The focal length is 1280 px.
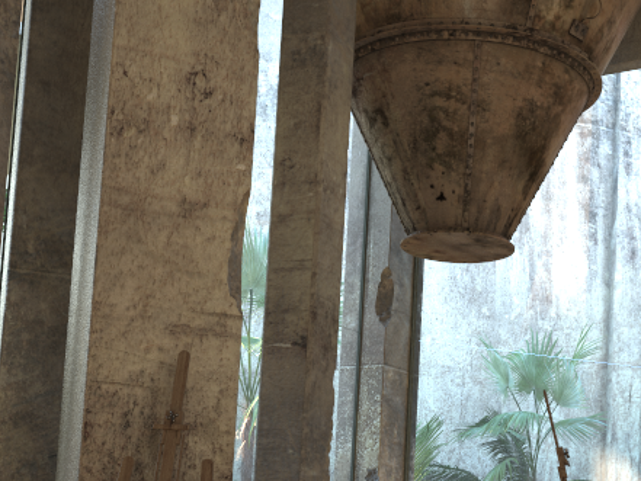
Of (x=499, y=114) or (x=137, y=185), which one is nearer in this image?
(x=137, y=185)

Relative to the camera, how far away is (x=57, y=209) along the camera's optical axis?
901 centimetres

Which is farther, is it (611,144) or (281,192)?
(611,144)

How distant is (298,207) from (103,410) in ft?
7.78

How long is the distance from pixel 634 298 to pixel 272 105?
1774 cm

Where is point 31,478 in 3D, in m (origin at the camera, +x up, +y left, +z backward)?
(-1.63, 1.97, -8.82)

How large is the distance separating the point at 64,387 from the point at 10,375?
8.83ft

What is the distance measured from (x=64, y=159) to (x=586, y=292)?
47.4 meters

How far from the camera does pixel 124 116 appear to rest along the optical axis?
5.59 m

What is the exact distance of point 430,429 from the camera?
48786mm

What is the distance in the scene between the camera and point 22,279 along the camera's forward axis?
29.0ft

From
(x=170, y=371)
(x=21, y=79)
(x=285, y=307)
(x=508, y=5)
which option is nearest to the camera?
(x=170, y=371)

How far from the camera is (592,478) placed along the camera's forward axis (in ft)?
170

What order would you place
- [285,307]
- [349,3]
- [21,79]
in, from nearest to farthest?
[285,307] < [349,3] < [21,79]

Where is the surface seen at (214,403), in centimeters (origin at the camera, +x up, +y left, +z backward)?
(-68, 45, -540)

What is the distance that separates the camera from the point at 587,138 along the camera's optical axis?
5595 centimetres

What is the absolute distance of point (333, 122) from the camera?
750cm

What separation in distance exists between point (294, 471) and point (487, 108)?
10.2ft

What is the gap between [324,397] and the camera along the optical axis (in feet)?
23.5

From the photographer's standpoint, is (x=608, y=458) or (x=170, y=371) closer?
(x=170, y=371)

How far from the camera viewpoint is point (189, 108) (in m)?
5.68

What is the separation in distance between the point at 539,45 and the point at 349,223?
33.5 m

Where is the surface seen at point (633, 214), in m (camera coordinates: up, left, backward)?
(1.20, -13.72, -55.99)
